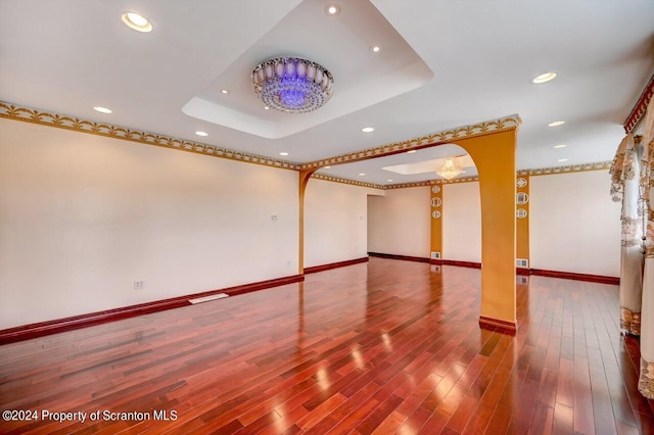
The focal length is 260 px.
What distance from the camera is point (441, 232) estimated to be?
830cm

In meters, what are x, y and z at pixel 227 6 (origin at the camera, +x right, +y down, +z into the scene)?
(-0.60, -1.27, 1.56)

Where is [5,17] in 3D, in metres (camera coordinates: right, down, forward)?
(-2.06, -1.28, 1.67)

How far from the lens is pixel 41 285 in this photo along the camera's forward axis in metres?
3.14

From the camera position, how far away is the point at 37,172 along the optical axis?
314cm

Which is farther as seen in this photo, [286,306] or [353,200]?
[353,200]

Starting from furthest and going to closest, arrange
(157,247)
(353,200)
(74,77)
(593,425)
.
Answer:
1. (353,200)
2. (157,247)
3. (74,77)
4. (593,425)

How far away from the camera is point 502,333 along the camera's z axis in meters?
3.23

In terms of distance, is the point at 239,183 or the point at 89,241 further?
the point at 239,183

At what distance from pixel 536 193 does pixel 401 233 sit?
158 inches

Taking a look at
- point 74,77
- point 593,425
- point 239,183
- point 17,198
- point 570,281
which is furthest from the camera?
point 570,281

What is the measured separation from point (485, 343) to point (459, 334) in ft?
0.96

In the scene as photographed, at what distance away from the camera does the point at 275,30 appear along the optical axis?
81.9 inches

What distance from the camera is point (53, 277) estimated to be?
321cm

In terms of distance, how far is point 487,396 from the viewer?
2.05 metres

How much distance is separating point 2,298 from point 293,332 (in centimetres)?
330

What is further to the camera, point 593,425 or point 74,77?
point 74,77

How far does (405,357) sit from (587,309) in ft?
11.9

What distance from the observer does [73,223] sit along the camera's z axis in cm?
336

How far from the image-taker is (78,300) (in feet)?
11.0

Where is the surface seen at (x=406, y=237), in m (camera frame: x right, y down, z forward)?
(2.83, 0.71, 9.27)

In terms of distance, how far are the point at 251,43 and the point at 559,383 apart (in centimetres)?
374

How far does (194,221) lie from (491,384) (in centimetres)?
450
